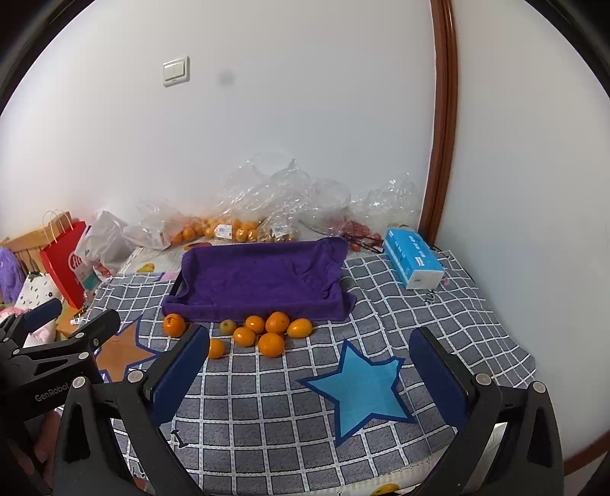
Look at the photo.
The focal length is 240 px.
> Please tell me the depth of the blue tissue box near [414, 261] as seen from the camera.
44.4 centimetres.
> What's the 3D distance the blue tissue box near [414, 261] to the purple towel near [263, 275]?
31.8 centimetres.
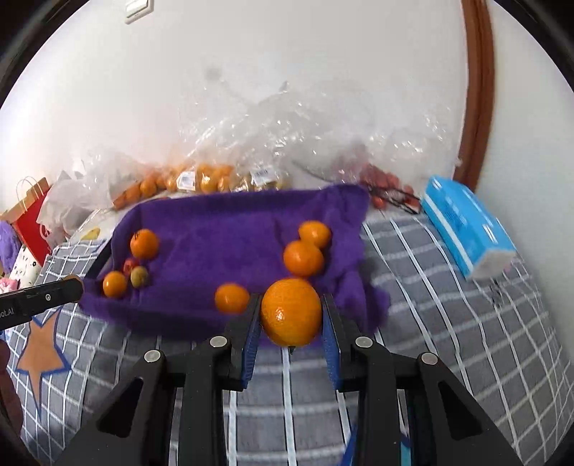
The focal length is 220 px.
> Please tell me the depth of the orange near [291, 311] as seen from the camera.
9.9 centimetres.
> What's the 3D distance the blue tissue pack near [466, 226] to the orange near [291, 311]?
24.1 centimetres.
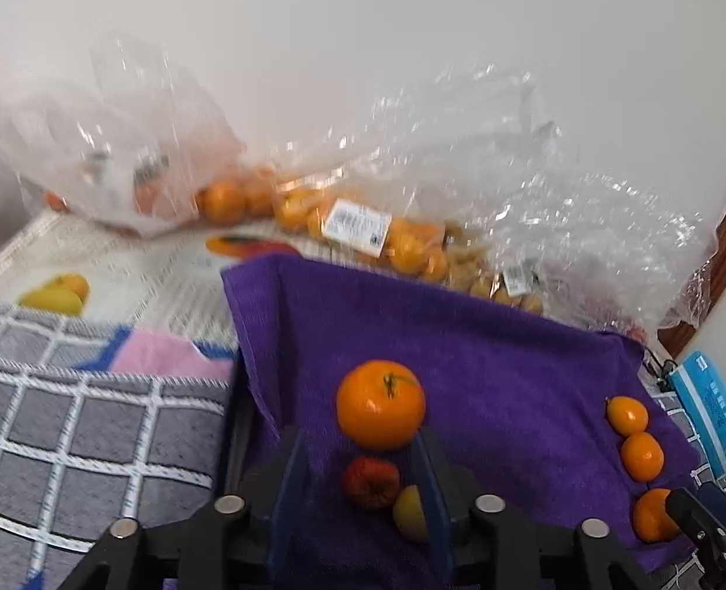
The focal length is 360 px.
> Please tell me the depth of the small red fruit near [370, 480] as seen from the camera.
12.9 centimetres.
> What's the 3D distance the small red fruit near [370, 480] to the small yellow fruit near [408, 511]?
2.0 centimetres.
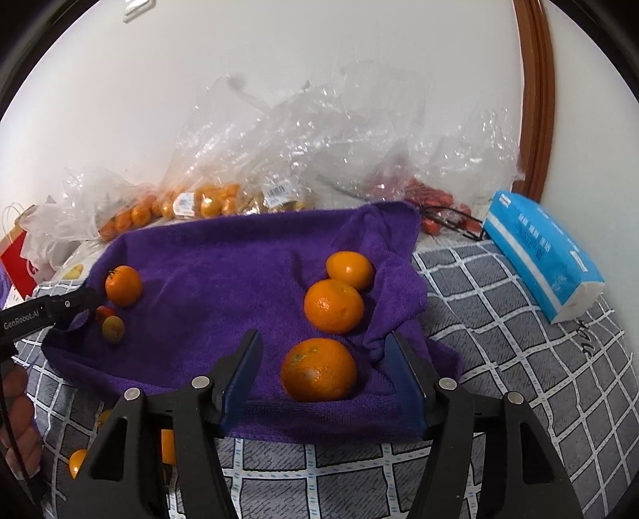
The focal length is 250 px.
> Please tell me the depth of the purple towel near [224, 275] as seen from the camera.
22.7 centimetres.
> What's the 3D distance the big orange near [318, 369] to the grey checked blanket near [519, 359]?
14.8 centimetres.
